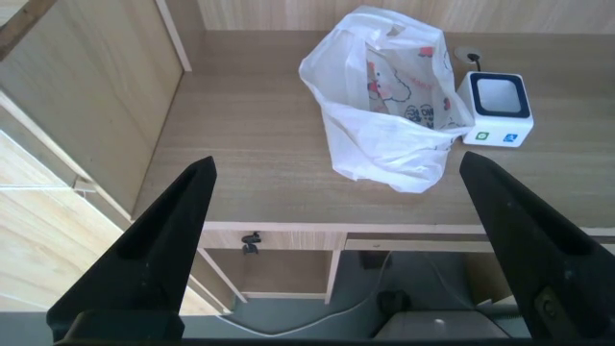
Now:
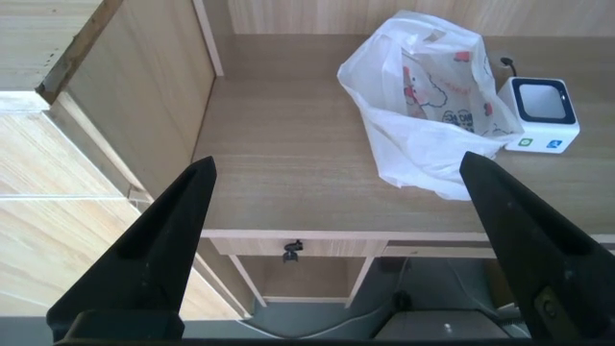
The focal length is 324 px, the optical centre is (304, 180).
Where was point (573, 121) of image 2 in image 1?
[527, 115]
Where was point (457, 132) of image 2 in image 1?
[406, 124]
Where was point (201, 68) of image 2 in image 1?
[165, 63]
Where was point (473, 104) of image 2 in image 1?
[435, 98]
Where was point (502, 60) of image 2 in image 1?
[469, 56]
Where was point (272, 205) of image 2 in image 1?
[229, 197]
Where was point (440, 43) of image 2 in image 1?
[402, 38]
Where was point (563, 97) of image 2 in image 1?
[520, 91]
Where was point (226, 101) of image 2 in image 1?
[192, 96]
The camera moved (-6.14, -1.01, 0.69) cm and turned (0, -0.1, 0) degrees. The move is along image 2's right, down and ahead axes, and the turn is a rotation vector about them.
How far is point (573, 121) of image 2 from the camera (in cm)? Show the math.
In image 1: (527, 115)
Lens distortion: small
Corrected for the turn = (527, 115) rotated by (0, 0.1, 0) degrees = (528, 115)
Shift in x = 528 - 573 = -45 px
Pixels from centre = 528 - 304 = 224 px
Depth = (focal length × move right - pixels from centre × move ahead) / shift = (324 × (-6.14) - 224 × 0.69) / (-45) = (-1989.36 - 154.56) / (-45) = -2143.92 / (-45) = 47.6 cm
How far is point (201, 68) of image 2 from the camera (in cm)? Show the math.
In image 1: (165, 63)
Lens distortion: small
Corrected for the turn = (165, 63) rotated by (0, 0.1, 0) degrees = (166, 63)
Shift in x = 166 - 201 = -35 px
Pixels from centre = 166 - 304 = -138 px
Depth = (focal length × move right - pixels from centre × move ahead) / shift = (324 × (-6.14) - (-138) × 0.69) / (-35) = (-1989.36 - (-95.22)) / (-35) = -1894.14 / (-35) = 54.1 cm
